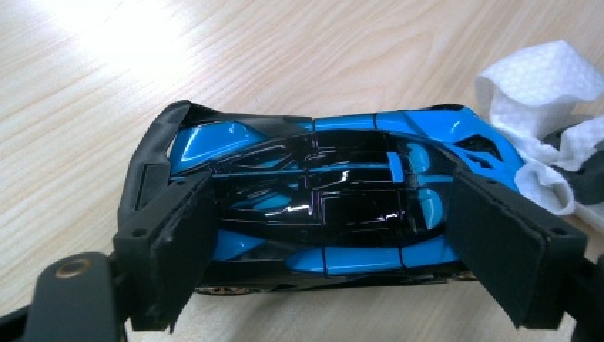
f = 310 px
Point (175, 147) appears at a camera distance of 10.0 cm.
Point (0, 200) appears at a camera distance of 13.6 cm.
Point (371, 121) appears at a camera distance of 12.0 cm.
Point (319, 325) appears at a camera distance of 11.1 cm.
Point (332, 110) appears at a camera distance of 15.9 cm.
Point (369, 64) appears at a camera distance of 17.5 cm.
